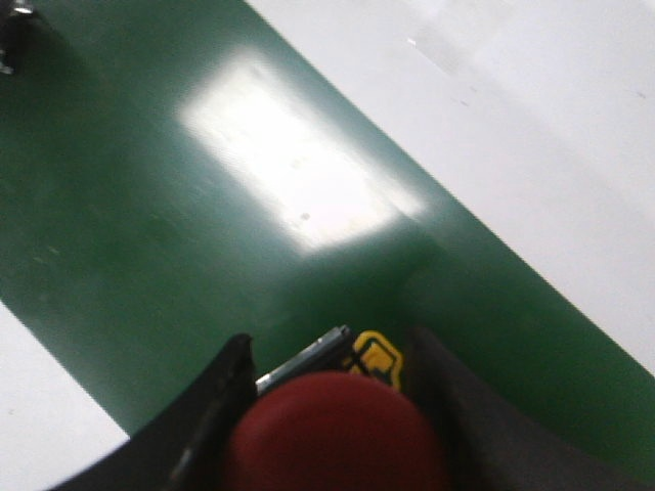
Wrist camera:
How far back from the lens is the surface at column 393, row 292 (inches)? ~7.3 inches.
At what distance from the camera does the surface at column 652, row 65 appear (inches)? ~10.0 inches.
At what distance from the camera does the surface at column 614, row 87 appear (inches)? ~10.0 inches.
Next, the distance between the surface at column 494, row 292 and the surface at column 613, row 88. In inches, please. ~5.7 inches.
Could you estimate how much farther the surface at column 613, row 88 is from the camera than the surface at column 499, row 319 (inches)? ~2.9 inches.
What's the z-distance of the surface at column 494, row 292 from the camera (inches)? ~7.1 inches.
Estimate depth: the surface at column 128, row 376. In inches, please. ~7.6 inches.
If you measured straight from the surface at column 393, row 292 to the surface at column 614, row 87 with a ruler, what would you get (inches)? ~6.6 inches.
